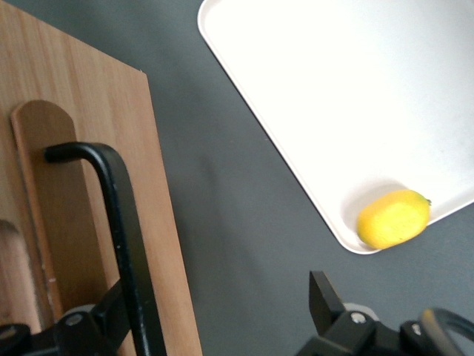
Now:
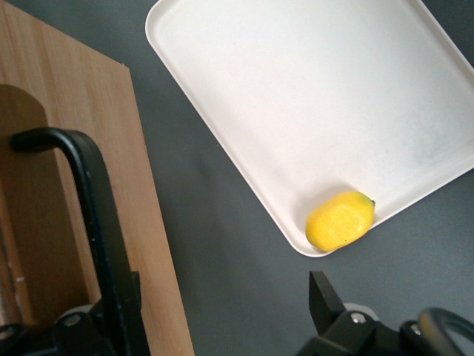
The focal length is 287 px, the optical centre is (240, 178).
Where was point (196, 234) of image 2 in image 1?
[239, 227]
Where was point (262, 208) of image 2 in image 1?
[309, 204]
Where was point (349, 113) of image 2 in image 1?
[405, 111]
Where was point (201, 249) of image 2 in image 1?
[243, 242]
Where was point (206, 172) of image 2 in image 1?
[253, 165]
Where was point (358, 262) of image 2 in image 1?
[406, 261]
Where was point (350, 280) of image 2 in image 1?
[396, 279]
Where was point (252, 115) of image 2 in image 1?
[305, 110]
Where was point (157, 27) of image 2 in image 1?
[207, 18]
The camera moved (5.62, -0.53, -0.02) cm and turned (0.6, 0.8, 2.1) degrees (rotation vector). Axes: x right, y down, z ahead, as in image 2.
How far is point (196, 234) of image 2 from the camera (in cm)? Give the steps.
Match in image 1: (239, 227)
Lens distortion: small
Without the rotation = (239, 227) rotated by (-0.6, -0.8, -2.1) degrees = (237, 230)
Parallax in x = 237 − 196 = 41 px
Pixels from centre = 237 − 240 = -3 px
Depth = (focal length × move right − pixels from centre × move ahead) / parallax = (287 × 5.62 − (-3) × (-0.02)) / 41 = (1612.94 − 0.06) / 41 = 1612.88 / 41 = 39.3 cm
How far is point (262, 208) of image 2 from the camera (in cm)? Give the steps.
Match in image 1: (309, 204)
Lens distortion: small
Without the rotation = (309, 204) rotated by (-0.6, -0.8, -2.1) degrees = (306, 204)
Parallax in x = 306 − 262 = 44 px
Pixels from centre = 306 − 240 = 66 px
Depth = (focal length × move right − pixels from centre × move ahead) / parallax = (287 × 5.62 − 66 × (-0.02)) / 44 = (1612.94 − (-1.32)) / 44 = 1614.26 / 44 = 36.7 cm
